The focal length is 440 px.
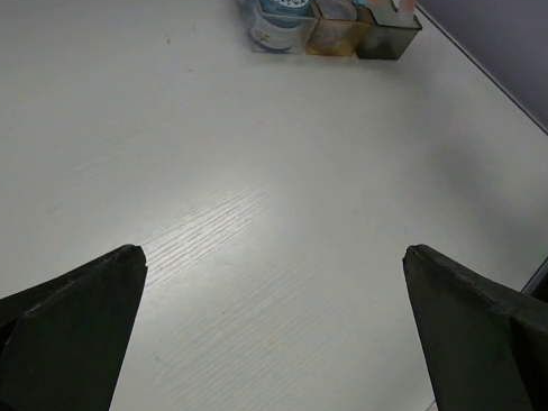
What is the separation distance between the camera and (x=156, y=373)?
357 mm

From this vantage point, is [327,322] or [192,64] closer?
[327,322]

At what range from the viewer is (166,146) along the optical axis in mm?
466

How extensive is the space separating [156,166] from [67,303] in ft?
1.181

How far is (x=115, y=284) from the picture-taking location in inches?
5.12

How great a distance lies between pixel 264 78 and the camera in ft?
1.833

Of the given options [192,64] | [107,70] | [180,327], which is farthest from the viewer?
[192,64]

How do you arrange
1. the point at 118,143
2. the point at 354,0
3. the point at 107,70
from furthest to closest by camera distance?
the point at 354,0 → the point at 107,70 → the point at 118,143

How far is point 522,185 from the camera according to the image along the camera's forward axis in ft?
1.994

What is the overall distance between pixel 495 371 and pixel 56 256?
0.374 m

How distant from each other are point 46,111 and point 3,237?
0.457 ft

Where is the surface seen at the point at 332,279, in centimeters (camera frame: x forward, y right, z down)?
(44.7, 6.0, 7.5)

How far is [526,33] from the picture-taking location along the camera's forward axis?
700mm

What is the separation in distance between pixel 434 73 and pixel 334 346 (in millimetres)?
473

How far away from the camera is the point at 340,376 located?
40.1 centimetres

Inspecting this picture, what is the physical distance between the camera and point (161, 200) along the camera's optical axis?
433 millimetres

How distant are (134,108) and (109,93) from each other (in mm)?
31

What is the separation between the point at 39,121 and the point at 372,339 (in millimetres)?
391

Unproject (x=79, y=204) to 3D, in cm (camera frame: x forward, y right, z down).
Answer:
(40.8, -17.8, 0.0)

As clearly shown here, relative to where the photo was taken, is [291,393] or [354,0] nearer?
[291,393]

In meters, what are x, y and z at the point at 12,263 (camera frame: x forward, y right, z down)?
(0.367, -0.215, 0.048)

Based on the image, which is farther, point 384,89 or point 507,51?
point 507,51

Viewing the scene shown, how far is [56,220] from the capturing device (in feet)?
1.294
